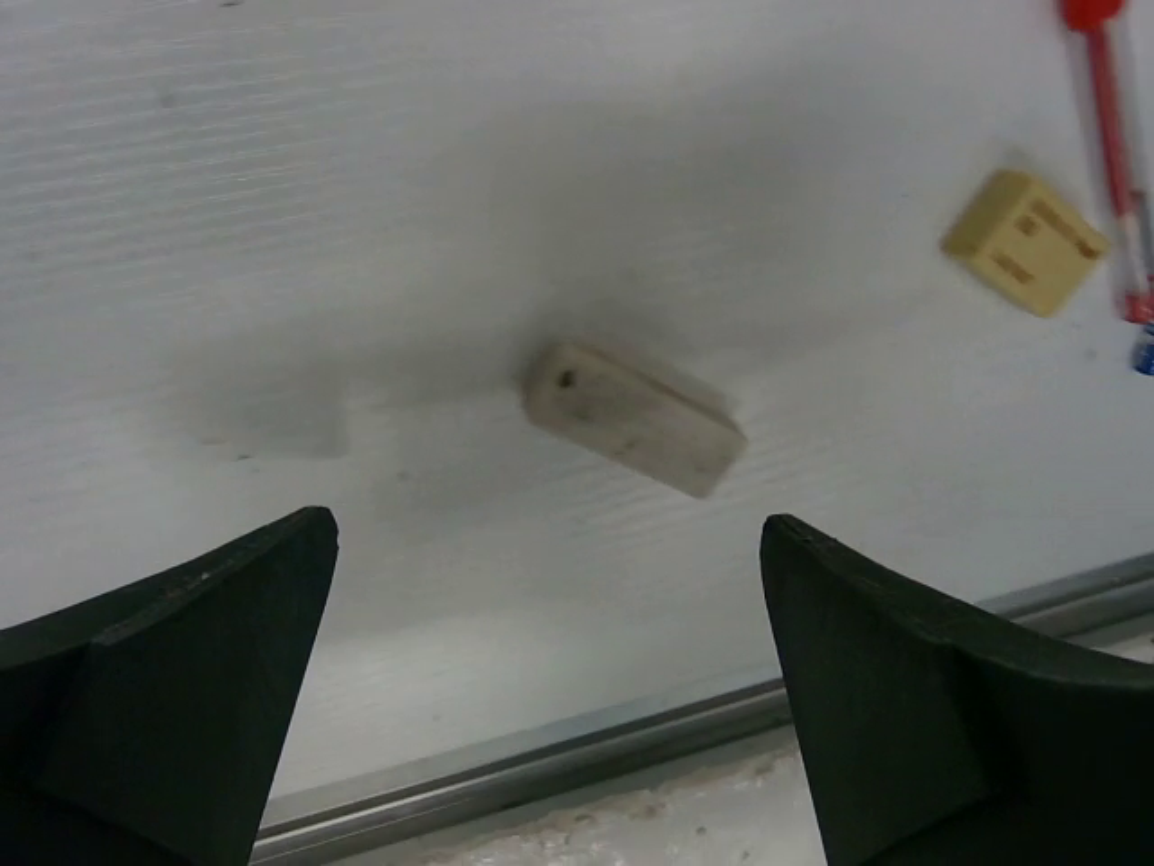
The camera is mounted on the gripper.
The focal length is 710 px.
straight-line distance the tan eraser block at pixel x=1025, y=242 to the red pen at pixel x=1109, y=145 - 32 millimeters
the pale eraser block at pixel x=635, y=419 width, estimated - 23 millimeters
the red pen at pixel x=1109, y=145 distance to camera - 162 millimeters
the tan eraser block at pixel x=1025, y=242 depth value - 159 millimeters
